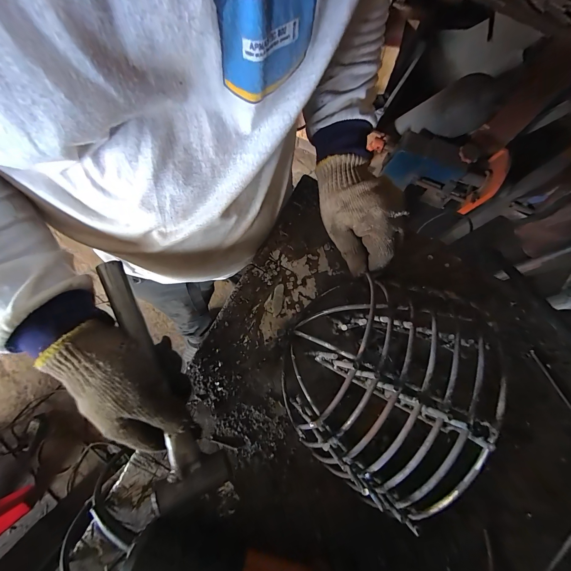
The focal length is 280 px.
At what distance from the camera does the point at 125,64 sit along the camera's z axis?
6.08 inches

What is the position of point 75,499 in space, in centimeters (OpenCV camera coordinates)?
(-78.6, 80.1, 103.4)

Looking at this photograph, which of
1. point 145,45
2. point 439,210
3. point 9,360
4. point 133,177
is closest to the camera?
point 145,45

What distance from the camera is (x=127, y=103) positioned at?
6.54 inches

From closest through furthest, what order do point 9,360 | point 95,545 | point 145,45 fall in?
point 145,45
point 95,545
point 9,360

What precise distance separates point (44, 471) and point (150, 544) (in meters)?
1.228

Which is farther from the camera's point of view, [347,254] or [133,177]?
[347,254]

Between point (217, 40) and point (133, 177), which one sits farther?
point (133, 177)

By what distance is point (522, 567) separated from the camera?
295 millimetres

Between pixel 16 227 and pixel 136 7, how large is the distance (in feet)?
0.713

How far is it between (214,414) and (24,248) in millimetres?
248

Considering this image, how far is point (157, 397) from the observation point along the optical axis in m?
0.243

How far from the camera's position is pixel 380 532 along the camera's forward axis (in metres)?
0.302

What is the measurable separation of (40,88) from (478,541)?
0.534m

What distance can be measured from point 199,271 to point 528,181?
1.010 m

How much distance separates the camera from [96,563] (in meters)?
0.290

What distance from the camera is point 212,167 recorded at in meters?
0.235

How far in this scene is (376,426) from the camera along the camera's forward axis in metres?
0.238

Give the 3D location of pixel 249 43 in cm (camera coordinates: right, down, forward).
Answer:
(-2.1, -14.4, 16.5)

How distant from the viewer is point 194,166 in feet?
0.755

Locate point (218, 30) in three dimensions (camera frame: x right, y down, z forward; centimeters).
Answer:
(-3.8, -14.3, 15.5)

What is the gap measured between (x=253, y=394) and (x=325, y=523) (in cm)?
15.7

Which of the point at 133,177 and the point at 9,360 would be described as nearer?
the point at 133,177
